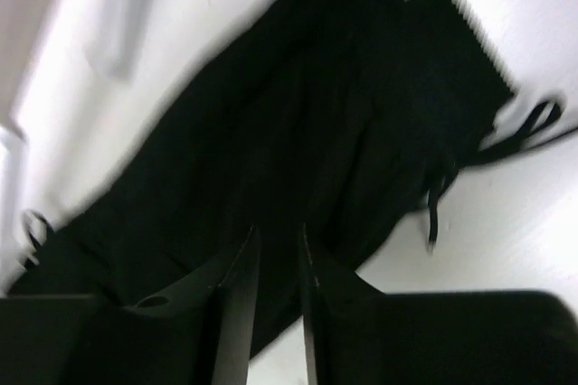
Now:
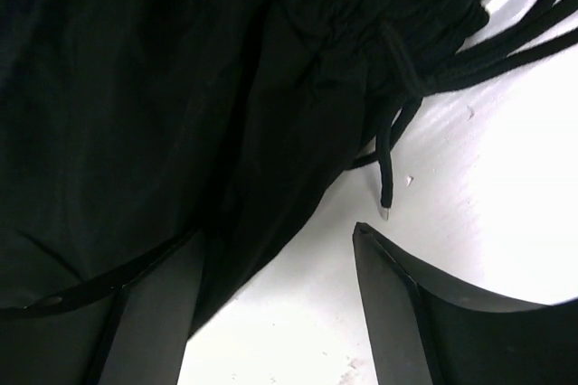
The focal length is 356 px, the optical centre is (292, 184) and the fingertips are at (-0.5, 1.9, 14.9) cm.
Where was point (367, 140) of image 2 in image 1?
[424, 194]
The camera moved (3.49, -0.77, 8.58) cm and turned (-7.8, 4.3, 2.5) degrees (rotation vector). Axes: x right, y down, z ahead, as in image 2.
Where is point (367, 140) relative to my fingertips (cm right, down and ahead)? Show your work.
Same point in image 1: (424, 194)
Lens distortion: small, but the point shifts too little to triangulate reliably
Depth by eye ~ 13.9 cm
Right of the camera = (x - centre x) * depth / focal length = (367 - 292) * 13.9 / 356 = 2.9 cm
Down from the camera = (y - centre y) * depth / focal length = (140 - 184) * 13.9 / 356 = -1.7 cm
Offset = (right, down, depth) - fingertips = (2.9, -1.7, 13.9) - (-0.5, 1.9, 14.9) = (3.4, -3.6, -1.0) cm
Would the fingertips close on that exact spot? no
